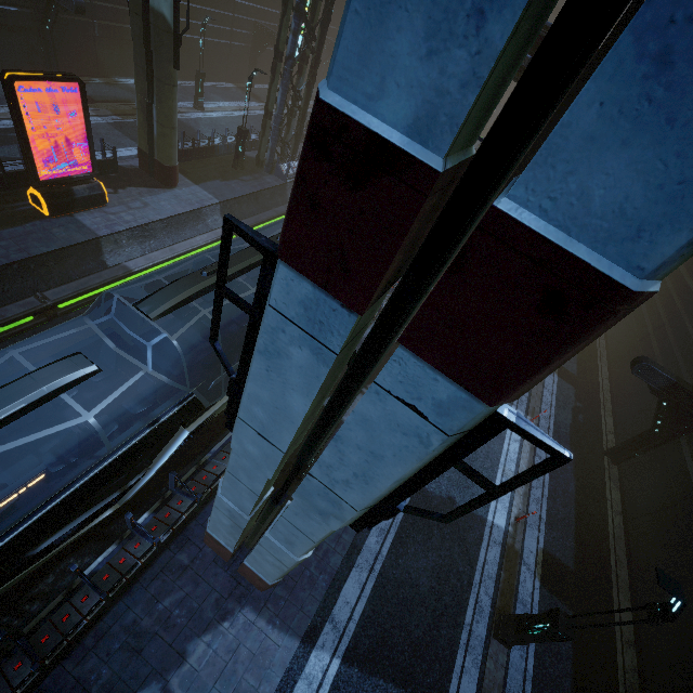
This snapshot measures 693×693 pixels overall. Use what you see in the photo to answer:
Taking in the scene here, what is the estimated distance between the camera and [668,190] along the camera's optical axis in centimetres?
147

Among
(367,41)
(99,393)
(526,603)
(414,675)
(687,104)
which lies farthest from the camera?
(526,603)

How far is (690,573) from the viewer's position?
11.4 meters

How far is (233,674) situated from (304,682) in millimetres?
1648

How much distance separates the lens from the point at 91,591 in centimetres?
732

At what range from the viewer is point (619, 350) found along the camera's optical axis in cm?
2330

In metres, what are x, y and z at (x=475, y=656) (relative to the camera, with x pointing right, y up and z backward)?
(3.55, -8.52, -9.52)

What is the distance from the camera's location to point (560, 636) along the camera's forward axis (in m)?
8.44

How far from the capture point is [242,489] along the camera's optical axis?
231 inches

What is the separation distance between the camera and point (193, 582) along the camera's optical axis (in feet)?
27.6

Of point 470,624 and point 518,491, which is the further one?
point 518,491

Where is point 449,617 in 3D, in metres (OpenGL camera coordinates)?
(2.96, -7.75, -9.91)

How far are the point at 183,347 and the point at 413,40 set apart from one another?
8725 millimetres

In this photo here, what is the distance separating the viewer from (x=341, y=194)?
216 centimetres

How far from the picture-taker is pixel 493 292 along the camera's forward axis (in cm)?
202

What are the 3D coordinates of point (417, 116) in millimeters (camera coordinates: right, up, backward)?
(363, 1178, -1773)

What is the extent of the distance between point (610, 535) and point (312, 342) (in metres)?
17.2

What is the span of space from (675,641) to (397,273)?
15697mm

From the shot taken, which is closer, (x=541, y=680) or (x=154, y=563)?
(x=154, y=563)

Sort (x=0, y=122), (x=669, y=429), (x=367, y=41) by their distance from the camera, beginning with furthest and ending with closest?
1. (x=0, y=122)
2. (x=669, y=429)
3. (x=367, y=41)

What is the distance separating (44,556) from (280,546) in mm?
4743

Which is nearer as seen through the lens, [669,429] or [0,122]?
[669,429]

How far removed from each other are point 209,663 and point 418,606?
18.1 ft
